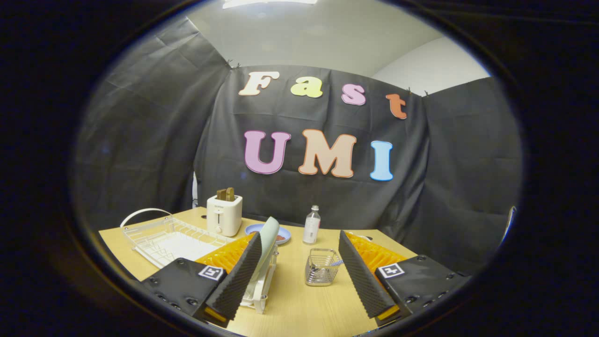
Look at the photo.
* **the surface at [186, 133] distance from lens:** 73.4 centimeters
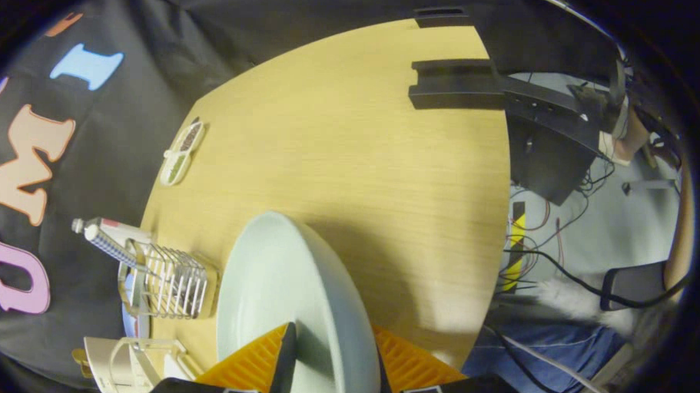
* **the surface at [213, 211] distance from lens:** 32.4 centimeters
